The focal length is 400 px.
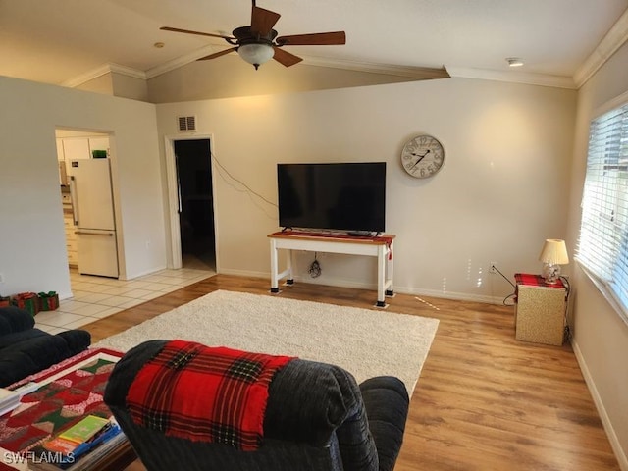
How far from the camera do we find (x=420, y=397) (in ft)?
8.82

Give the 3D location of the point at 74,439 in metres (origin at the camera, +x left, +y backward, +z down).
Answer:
(0.92, -1.54, 0.78)

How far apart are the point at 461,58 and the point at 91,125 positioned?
4.34 metres

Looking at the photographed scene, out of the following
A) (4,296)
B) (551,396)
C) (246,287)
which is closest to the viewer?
(551,396)

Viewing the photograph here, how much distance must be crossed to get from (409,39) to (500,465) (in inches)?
131

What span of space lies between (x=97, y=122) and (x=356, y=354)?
4.29m

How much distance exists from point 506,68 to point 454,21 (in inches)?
53.8

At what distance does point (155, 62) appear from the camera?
5.84 m

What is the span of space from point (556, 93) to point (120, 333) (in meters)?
4.84

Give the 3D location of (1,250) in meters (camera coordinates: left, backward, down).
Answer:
(3.25, -4.18, 0.16)

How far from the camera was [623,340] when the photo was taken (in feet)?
7.16

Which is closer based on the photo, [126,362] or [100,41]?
[126,362]

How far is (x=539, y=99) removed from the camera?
13.4 ft

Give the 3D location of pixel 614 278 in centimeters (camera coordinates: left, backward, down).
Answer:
(-184, -246, 26)

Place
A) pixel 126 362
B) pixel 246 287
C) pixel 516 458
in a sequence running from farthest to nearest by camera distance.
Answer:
pixel 246 287, pixel 516 458, pixel 126 362

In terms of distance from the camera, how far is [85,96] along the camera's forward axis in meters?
4.92

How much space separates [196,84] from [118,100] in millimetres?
1133

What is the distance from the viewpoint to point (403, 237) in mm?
4824

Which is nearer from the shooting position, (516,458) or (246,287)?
(516,458)

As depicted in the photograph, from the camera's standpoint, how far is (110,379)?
1.03 meters

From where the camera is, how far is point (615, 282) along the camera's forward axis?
2.43 m

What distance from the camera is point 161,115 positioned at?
19.6ft

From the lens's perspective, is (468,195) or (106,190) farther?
(106,190)
